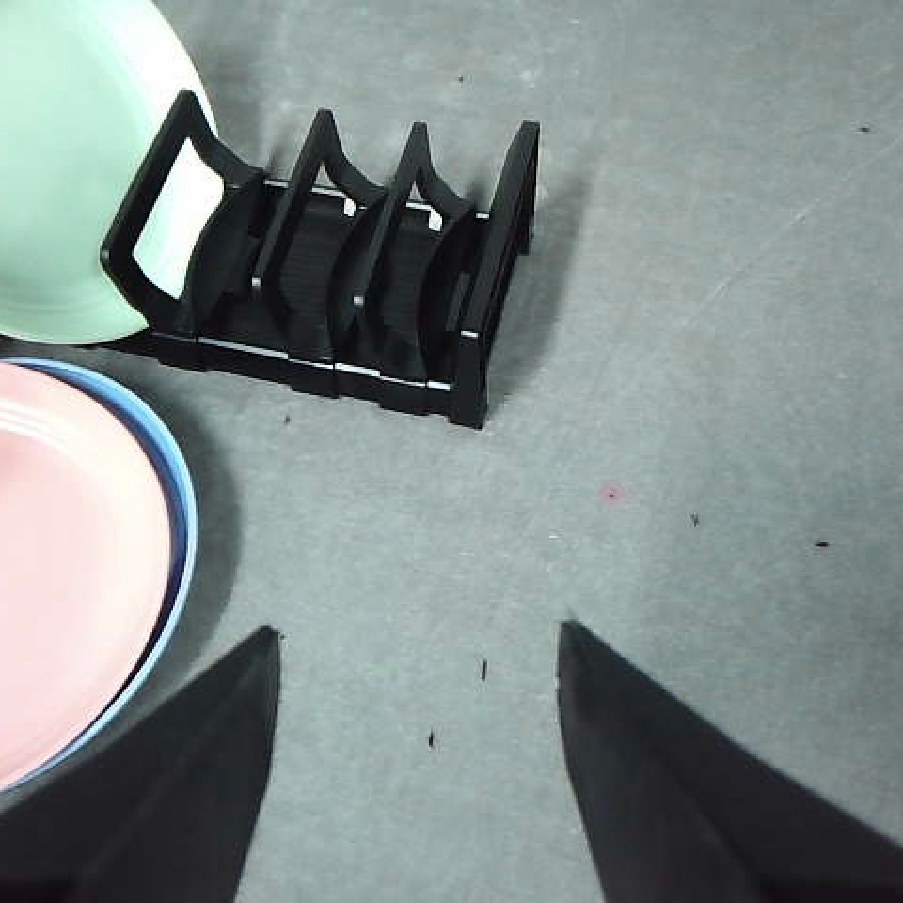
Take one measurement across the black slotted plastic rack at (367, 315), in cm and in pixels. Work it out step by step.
Physical size ≈ 17.6 cm
Edge pixels: (124, 197), (508, 275)
Size in the image = √((508 - 124)² + (275 - 197)²) = 392 px
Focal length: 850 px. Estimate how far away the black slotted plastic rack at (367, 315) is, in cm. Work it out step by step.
Distance = focal length · physical size / size in the image = 850 · 17.6 / 392 = 38.2 cm
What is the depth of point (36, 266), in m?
0.40
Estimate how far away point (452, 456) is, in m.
0.40
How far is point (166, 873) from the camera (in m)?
0.08
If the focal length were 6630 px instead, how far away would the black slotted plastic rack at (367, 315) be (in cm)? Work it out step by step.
Distance = focal length · physical size / size in the image = 6630 · 17.6 / 392 = 297.7 cm
